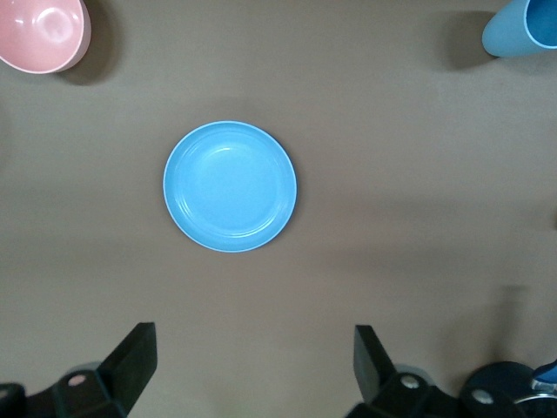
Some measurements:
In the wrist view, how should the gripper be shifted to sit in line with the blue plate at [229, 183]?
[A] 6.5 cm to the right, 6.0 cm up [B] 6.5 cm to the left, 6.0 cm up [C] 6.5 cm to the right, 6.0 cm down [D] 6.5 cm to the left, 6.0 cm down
B
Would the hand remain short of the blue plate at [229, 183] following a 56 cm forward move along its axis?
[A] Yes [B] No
B
